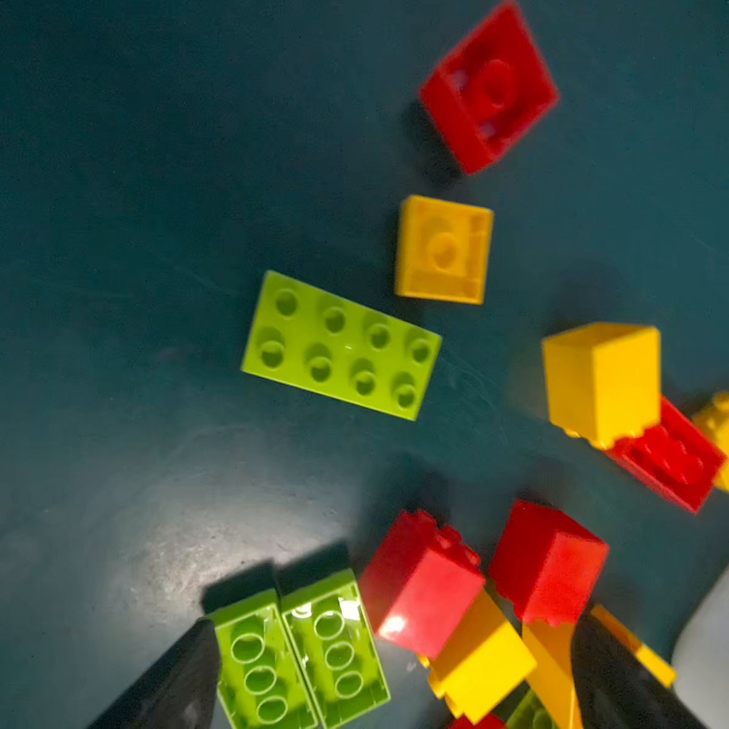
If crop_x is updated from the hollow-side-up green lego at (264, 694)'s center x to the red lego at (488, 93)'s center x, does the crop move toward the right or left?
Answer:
right
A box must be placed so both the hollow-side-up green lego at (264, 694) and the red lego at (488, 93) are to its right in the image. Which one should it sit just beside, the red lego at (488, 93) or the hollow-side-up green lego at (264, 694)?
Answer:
the hollow-side-up green lego
